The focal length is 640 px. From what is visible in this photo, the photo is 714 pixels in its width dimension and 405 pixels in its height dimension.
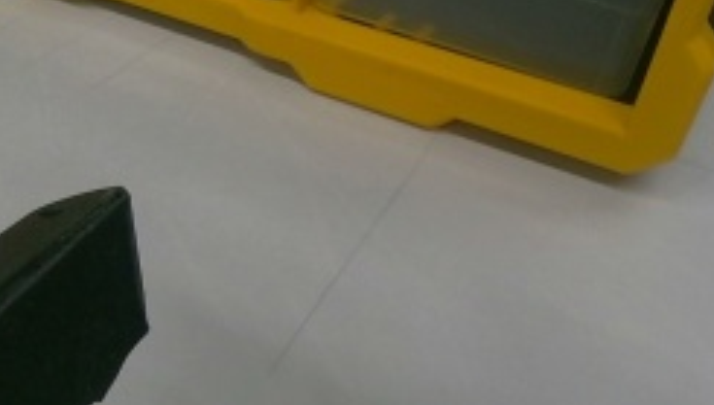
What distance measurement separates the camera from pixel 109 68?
244 millimetres

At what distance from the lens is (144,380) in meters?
0.152

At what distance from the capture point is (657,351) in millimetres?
158

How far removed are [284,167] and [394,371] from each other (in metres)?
0.080

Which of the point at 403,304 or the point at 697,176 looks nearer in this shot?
the point at 403,304

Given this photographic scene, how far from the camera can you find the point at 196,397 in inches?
5.87

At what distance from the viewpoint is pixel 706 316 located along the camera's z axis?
0.166 m

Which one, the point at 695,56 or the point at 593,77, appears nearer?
the point at 695,56

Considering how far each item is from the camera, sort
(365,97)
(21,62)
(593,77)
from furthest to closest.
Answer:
(21,62) > (365,97) > (593,77)

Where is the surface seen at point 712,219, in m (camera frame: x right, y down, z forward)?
(0.112, 0.006, 0.192)

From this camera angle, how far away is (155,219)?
189 mm

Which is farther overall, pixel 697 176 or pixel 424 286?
pixel 697 176

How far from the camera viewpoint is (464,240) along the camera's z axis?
0.607ft

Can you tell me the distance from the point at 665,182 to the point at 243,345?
0.144 metres

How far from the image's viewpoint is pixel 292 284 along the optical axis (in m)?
0.173

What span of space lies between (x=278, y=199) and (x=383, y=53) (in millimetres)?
60

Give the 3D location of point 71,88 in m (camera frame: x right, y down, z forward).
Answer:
(-0.102, -0.041, 0.234)

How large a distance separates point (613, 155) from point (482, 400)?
8.8cm

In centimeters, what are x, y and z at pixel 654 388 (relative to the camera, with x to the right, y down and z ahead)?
(7.3, 4.6, 15.1)

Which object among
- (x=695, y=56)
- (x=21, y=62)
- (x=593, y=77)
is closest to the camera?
(x=695, y=56)

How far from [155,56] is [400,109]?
10.1 cm

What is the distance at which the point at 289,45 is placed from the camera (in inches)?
8.89

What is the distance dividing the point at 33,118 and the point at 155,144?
45mm
